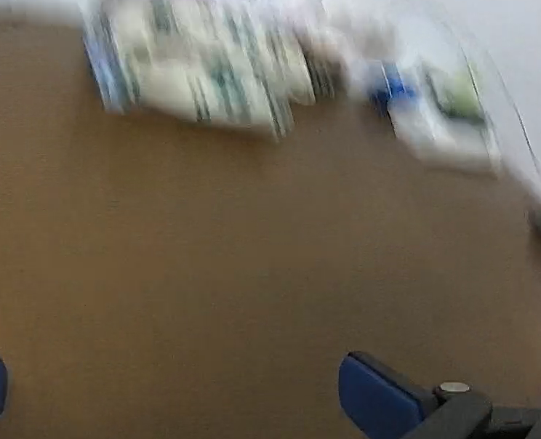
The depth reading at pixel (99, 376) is 21.7 cm.
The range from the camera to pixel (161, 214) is 32.7 cm.
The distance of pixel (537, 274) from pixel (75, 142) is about 40.7 cm.
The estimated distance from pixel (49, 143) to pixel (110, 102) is 8.7 cm.
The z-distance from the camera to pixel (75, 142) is 35.7 cm.
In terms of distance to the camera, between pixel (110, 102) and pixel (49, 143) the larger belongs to pixel (110, 102).
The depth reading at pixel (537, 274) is 45.6 cm.
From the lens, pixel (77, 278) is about 25.8 cm away.
